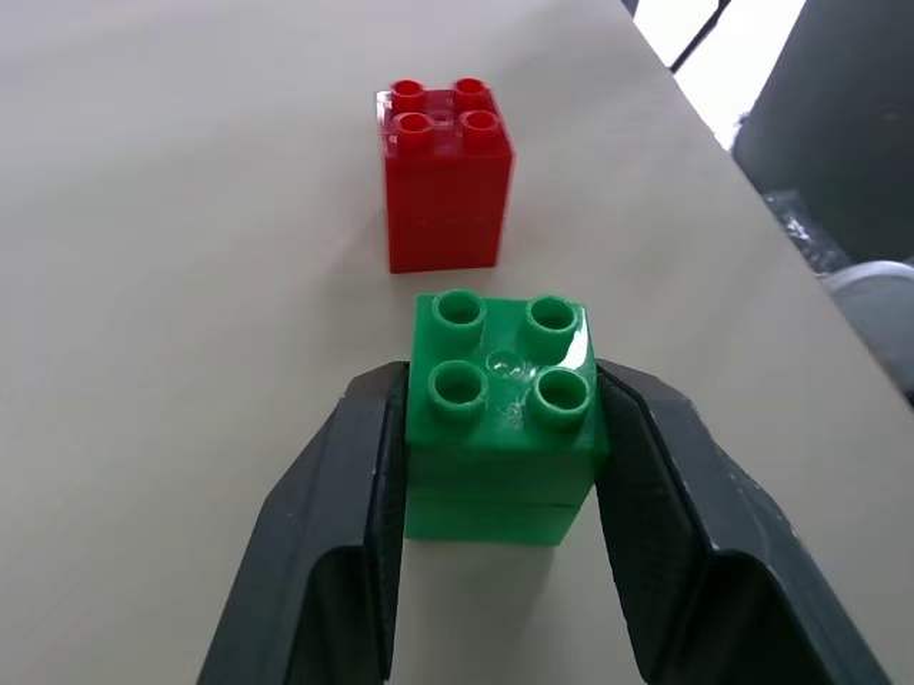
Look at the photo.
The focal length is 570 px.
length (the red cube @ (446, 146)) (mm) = 49
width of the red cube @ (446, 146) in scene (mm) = 31
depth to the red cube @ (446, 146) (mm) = 141
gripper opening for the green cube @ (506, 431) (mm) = 28
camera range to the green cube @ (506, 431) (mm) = 81
